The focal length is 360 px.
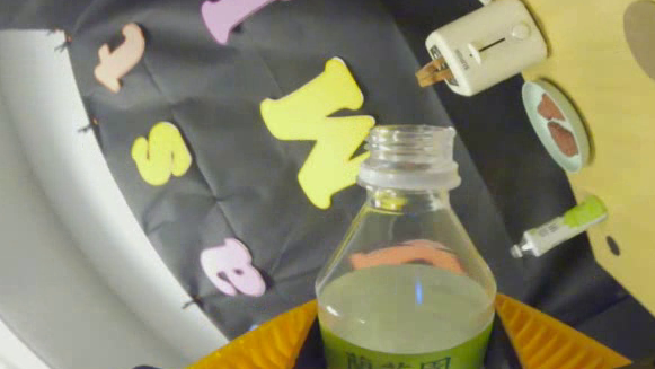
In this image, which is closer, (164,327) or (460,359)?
(460,359)

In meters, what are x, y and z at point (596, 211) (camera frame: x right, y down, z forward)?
(0.530, 0.079, 0.583)

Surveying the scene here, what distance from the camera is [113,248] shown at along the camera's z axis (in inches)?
57.66

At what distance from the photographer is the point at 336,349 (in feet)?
0.37

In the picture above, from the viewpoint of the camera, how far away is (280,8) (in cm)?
83.4

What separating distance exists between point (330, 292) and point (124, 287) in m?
1.83

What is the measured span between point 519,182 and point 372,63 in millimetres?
485

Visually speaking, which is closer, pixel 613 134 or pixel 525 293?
pixel 613 134

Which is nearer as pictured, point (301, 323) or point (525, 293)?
point (301, 323)

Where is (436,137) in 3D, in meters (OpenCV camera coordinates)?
(0.033, -0.017, 0.108)

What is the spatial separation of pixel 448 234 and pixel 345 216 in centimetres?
90.4

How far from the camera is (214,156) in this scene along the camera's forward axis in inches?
42.48

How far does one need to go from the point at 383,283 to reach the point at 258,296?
4.099 feet

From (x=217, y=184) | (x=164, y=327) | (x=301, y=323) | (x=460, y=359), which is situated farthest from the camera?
(x=164, y=327)

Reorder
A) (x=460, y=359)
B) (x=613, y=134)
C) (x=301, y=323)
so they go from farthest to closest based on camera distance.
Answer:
(x=613, y=134)
(x=301, y=323)
(x=460, y=359)

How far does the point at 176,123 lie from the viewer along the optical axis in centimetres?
108.4

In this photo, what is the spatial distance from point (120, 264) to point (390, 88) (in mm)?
1513

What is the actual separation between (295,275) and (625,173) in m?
0.98

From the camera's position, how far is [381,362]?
10.2 centimetres

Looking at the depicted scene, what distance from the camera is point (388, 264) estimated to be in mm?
109

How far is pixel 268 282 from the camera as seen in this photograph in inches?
47.46

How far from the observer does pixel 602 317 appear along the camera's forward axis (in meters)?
0.73

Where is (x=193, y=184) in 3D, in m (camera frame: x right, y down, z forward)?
(-0.449, 0.009, 1.151)
